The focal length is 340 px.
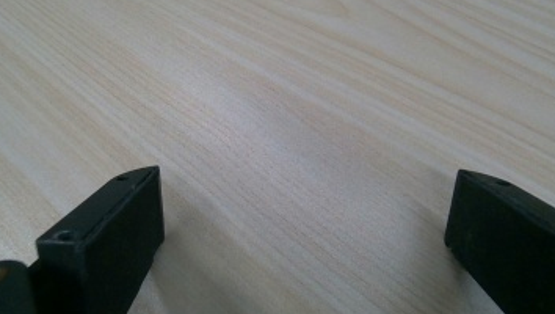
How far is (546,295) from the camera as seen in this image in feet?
0.20

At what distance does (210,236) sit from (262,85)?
0.195 ft

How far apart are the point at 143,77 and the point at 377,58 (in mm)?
92

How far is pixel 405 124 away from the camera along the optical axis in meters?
0.12

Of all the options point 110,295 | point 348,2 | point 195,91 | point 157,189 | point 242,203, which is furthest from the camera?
point 348,2

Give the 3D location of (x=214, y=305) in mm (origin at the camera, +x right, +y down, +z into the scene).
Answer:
(-17, 40, 92)

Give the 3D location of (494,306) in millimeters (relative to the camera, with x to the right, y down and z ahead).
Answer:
(59, 41, 93)

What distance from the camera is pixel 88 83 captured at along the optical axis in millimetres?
128

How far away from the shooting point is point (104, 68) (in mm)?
132

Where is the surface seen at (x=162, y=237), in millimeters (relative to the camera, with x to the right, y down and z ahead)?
(-34, 24, 100)

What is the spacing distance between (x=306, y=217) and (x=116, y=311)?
5.8cm

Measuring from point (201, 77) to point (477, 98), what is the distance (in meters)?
0.10

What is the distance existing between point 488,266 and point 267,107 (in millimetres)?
82

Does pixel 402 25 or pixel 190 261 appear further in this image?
pixel 402 25

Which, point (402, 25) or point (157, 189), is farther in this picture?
point (402, 25)

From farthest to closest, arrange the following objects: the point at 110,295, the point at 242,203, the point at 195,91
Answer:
the point at 195,91, the point at 242,203, the point at 110,295

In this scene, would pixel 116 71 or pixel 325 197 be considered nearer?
pixel 325 197

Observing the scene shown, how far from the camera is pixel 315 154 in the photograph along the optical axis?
0.12 meters

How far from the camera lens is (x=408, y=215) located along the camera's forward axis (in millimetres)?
105

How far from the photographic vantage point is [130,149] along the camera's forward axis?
0.12 meters

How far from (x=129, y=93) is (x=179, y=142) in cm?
3.0

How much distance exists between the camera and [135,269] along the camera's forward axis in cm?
6.9

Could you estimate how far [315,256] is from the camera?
3.89 inches
